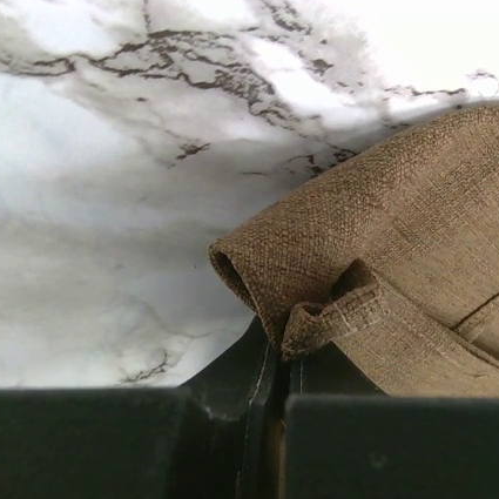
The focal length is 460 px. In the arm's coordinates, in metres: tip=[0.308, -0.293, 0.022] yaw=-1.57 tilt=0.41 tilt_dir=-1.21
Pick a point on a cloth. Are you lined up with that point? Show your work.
Cloth: at (481, 256)
Where the gripper would land: (285, 298)
Error right in the picture ≈ 0.080 m
Error up in the picture ≈ -0.006 m, after correcting for the viewing angle (in raw pixels, the point is above the landing spot)
Picture right, in the arm's axes = (cos(yaw), sin(yaw)) = (cos(-1.57), sin(-1.57)) = (0.001, -1.000)
Picture up, in the arm's axes = (-sin(yaw), cos(yaw)) = (1.000, 0.001)
Move = error right · picture right + error up · picture up = 0.080 · (0.001, -1.000) + (-0.006) · (1.000, 0.001) = (-0.006, -0.080) m
New position = tip + move = (0.308, -0.293) + (-0.006, -0.080) = (0.302, -0.373) m
Distance to move = √((-0.006)² + (-0.080)²) = 0.080 m
Lined up (within 0.02 m)? 0.080 ≥ 0.02, so no
